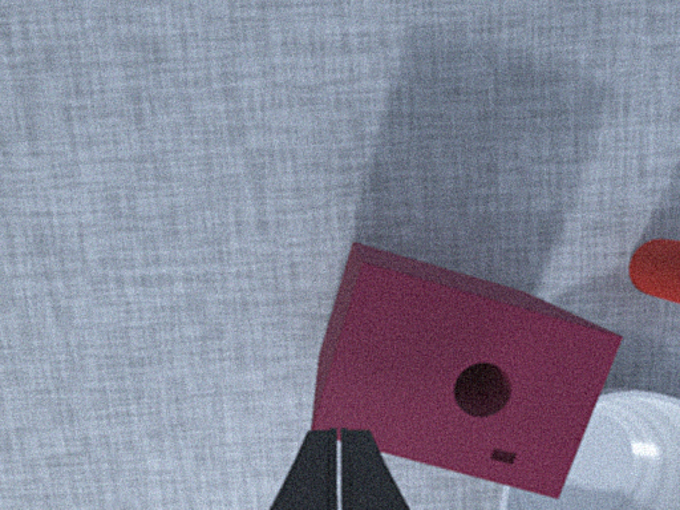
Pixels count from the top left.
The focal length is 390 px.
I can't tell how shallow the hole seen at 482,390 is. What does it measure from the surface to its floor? Approx. 1 in.
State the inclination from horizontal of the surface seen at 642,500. Approx. 41°.
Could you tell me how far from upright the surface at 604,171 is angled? Approx. 90°.
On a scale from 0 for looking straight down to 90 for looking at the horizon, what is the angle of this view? Approx. 7°.
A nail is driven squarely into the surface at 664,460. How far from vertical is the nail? Approx. 44°.
